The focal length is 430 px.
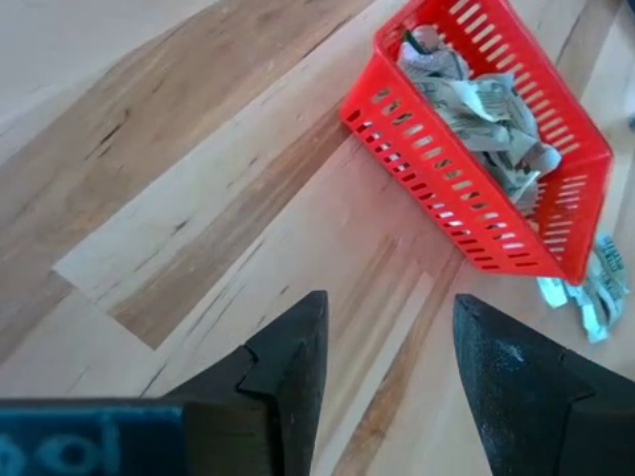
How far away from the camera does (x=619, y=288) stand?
0.308m

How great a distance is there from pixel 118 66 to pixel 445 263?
0.181 m

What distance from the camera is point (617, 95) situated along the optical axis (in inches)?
16.18

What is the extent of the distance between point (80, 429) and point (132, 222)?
138 millimetres

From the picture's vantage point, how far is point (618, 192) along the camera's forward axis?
14.23 inches

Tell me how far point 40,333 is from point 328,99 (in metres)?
0.160

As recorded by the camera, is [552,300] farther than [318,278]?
Yes

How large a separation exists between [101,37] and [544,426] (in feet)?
0.643

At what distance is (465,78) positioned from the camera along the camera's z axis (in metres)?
0.229

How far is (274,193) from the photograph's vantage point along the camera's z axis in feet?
0.641

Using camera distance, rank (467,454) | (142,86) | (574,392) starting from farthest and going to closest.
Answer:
(467,454) > (142,86) > (574,392)

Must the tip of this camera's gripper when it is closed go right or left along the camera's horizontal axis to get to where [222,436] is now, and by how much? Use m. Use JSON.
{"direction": "left", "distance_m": 0.031}

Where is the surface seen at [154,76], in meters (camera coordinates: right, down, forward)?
(-0.066, -0.066, 0.182)

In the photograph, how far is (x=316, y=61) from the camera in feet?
0.742

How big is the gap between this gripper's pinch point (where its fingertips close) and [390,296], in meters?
0.106

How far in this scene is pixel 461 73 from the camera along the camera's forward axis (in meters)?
0.228

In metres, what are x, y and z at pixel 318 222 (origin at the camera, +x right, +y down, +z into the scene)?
(0.001, -0.007, 0.203)

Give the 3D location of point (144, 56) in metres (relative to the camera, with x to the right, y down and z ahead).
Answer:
(-0.070, -0.074, 0.182)

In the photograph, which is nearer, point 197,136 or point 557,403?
point 557,403

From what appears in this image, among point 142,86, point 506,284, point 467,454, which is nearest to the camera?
point 142,86

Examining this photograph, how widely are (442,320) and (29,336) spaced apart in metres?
0.179

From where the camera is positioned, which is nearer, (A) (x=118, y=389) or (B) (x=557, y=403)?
(B) (x=557, y=403)

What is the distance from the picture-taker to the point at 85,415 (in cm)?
3.7

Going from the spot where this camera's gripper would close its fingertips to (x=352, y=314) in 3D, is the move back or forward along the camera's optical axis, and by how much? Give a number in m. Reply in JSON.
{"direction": "forward", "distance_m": 0.092}

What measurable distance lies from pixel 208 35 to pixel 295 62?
43mm

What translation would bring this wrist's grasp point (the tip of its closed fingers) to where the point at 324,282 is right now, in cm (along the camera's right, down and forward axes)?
(-1.7, 0.0, 8.9)

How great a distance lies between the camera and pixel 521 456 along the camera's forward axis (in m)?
0.071
